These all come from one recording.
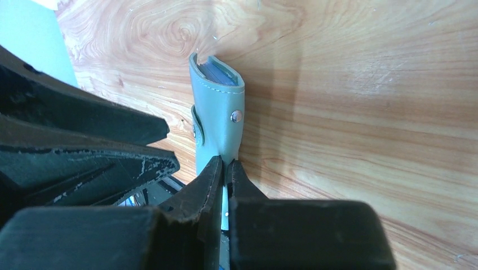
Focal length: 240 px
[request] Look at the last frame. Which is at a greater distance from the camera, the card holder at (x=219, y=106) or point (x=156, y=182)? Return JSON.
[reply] {"answer": "point (x=156, y=182)"}
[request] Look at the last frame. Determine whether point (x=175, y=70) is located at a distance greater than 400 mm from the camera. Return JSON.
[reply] {"answer": false}
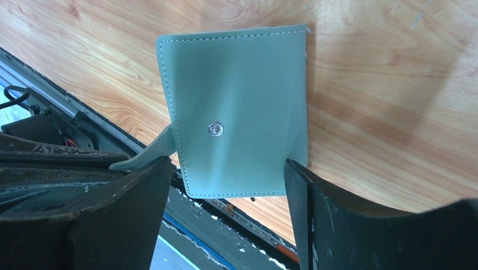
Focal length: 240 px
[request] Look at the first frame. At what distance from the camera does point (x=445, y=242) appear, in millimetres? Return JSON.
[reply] {"answer_mm": 103}
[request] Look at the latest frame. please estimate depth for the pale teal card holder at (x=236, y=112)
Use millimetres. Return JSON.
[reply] {"answer_mm": 135}
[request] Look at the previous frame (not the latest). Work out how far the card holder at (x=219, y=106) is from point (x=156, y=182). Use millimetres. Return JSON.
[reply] {"answer_mm": 285}
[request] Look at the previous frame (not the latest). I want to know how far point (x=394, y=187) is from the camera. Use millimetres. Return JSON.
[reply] {"answer_mm": 112}
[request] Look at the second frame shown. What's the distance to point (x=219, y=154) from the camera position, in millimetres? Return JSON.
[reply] {"answer_mm": 146}
